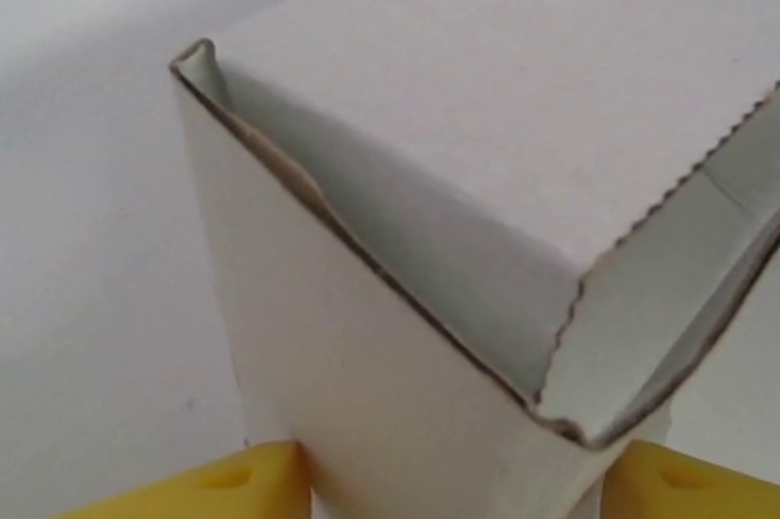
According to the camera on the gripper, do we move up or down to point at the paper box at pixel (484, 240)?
up
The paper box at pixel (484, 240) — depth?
5.0 cm
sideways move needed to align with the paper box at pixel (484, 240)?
right 0.2 cm
